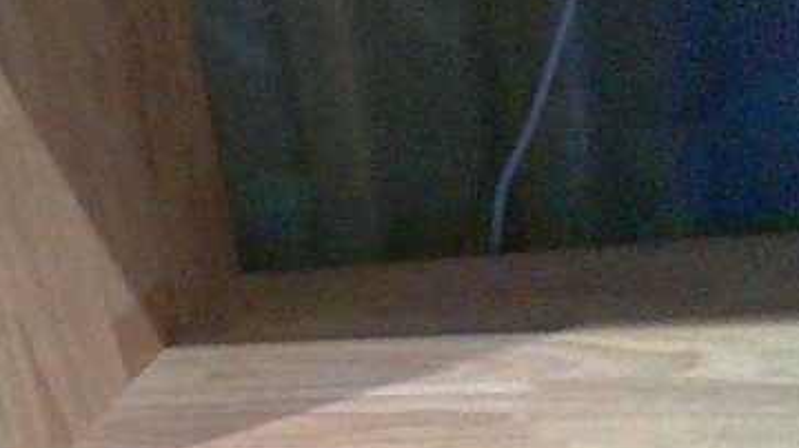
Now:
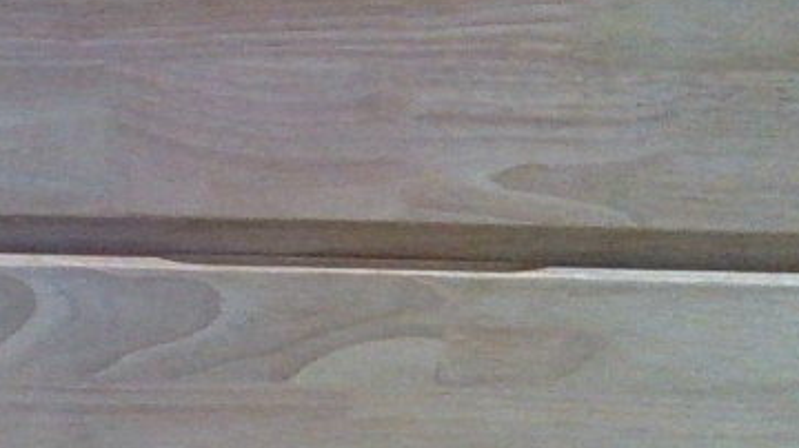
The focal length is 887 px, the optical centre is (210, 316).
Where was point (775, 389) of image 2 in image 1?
out of view
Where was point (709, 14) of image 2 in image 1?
out of view
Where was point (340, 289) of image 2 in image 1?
out of view
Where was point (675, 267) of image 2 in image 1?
out of view
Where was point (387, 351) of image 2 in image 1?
out of view
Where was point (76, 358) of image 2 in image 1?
out of view
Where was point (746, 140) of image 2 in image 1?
out of view
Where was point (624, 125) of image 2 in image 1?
out of view
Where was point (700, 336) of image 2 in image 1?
out of view
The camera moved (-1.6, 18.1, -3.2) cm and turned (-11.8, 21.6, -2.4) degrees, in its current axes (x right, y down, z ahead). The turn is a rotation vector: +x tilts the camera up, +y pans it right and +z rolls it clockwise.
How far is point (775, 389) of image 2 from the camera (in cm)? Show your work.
Same point in image 1: out of view, so can't triangulate
Depth by eye: about 48.2 cm
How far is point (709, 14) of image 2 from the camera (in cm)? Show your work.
Same point in image 1: out of view, so can't triangulate
Depth by eye: about 36.8 cm
